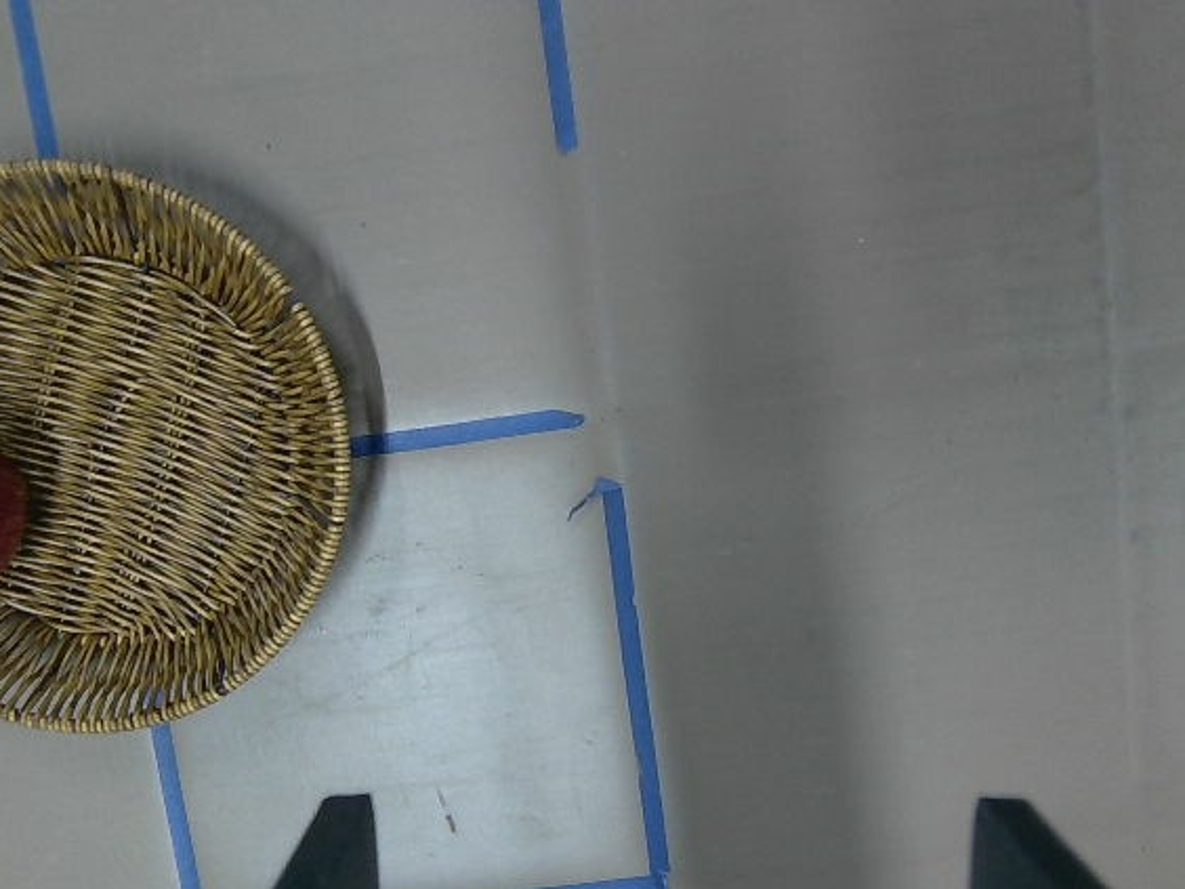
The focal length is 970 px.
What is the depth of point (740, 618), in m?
0.468
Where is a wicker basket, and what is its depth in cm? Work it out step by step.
Pixel: (89, 320)
Endpoints: (121, 173), (121, 728)
Size in pixels = 728 − 173 = 555 px
True size ≈ 24.6 cm
Depth = focal length × true size / size in pixels = 970 × 24.6 / 555 = 43.0 cm
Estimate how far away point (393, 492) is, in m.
0.464
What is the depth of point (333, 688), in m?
0.475
